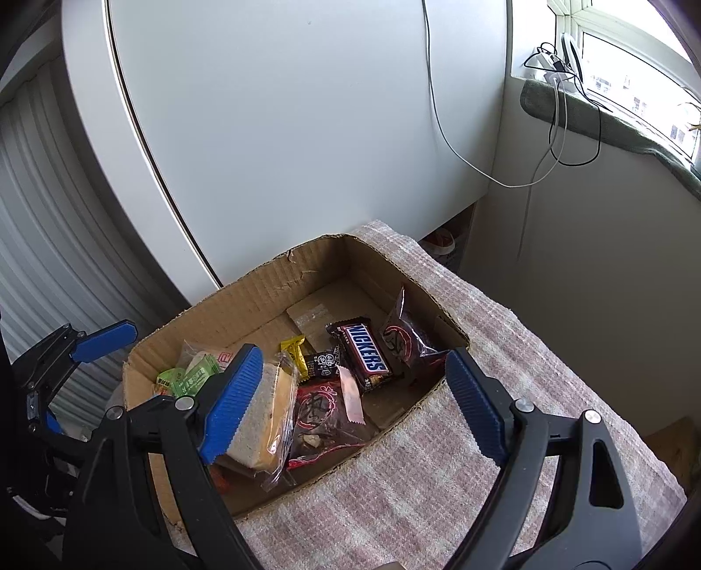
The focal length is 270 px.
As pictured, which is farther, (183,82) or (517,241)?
(517,241)

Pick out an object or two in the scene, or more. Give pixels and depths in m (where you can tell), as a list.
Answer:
- cardboard box (271, 289): 0.254 m
- dark red packet (324, 416): 0.166 m
- pink sachet (352, 394): 0.186 m
- small yellow sweet (295, 355)
- checked cloth (438, 460): 0.170 m

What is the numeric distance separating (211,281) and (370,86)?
0.283 m

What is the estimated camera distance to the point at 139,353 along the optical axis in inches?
7.37

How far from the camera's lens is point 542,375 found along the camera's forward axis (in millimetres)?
198

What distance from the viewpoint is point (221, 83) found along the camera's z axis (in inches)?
6.38

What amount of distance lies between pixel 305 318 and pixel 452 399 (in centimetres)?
15.9

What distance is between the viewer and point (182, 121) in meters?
0.161

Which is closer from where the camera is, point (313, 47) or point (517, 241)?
point (313, 47)

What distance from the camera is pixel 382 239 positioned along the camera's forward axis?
0.335 metres

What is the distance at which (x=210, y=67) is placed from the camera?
0.146 m

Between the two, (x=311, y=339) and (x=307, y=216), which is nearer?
(x=311, y=339)

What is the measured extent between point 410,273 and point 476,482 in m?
0.223

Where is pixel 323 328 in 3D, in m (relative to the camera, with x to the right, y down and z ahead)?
(-0.027, 0.048, 0.253)

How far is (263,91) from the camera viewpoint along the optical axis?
191 mm

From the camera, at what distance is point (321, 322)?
25.9 centimetres

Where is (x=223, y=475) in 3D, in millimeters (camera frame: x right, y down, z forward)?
(-108, 166, 161)

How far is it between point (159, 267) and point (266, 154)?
0.152 meters
